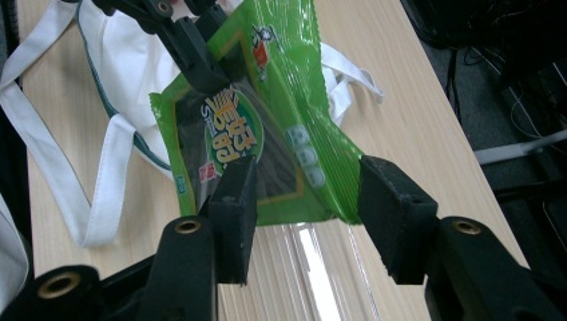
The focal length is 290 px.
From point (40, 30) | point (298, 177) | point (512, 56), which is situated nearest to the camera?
point (298, 177)

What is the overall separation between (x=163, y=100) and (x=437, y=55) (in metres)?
1.68

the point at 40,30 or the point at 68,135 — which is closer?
the point at 68,135

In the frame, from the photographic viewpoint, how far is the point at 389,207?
76mm

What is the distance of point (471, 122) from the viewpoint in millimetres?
1420

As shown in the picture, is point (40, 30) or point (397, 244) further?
point (40, 30)

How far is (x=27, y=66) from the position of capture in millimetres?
317

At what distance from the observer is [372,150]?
42.1cm

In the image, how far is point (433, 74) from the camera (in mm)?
519

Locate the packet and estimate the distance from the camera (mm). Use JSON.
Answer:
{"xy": [268, 126], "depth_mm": 142}

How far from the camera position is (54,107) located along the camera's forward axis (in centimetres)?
31.5

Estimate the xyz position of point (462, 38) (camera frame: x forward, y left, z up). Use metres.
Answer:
(1.528, -0.949, 0.647)

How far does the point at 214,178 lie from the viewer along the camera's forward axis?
176 millimetres

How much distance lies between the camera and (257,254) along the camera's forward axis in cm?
32.5

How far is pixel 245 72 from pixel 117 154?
0.552 ft

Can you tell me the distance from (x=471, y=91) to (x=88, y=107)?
1701 mm

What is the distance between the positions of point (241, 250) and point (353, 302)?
31.7 centimetres

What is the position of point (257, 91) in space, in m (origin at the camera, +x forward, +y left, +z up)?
(0.141, 0.012, 0.033)
